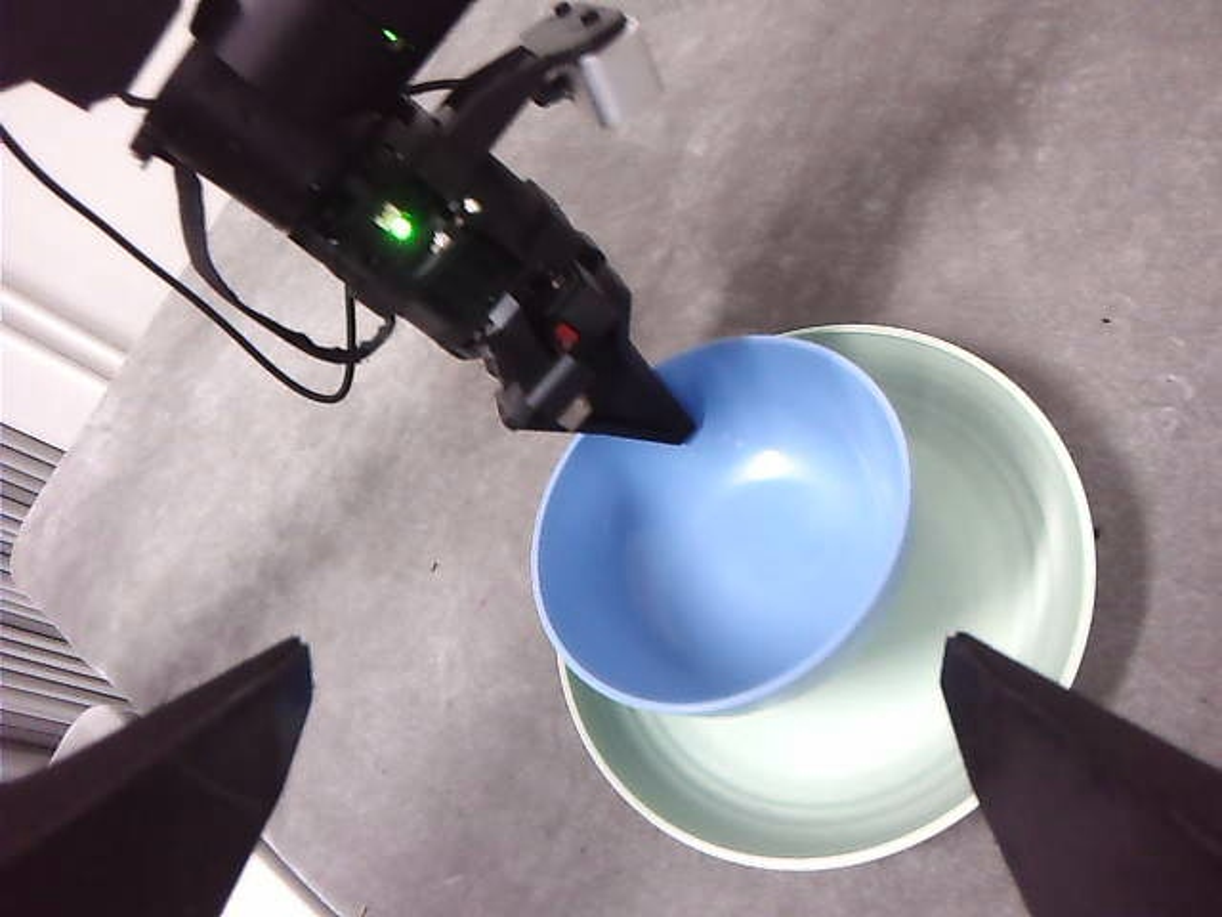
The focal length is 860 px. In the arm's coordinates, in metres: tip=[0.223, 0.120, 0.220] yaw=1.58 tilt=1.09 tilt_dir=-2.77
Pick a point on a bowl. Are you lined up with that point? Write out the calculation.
Bowl: pixel (736, 526)
Where the gripper would land, going straight down: (989, 872)
Gap right in the picture ≈ -0.062 m
Gap up in the picture ≈ 0.124 m
Picture right, in the arm's axes = (cos(yaw), sin(yaw)) = (cos(1.58), sin(1.58)) = (-0.009, 1.000)
Picture up, in the arm's axes = (-sin(yaw), cos(yaw)) = (-1.000, -0.009)
Move = gap right × picture right + gap up × picture up = -0.062 × (-0.009, 1.000) + 0.124 × (-1.000, -0.009) = (-0.123, -0.063) m
New position = tip + move = (0.223, 0.120) + (-0.123, -0.063) = (0.100, 0.057) m
Length of the move = √((-0.123)² + (-0.063)²) = 0.138 m
Lined up (within 0.02 m)? 0.138 ≥ 0.02, so no
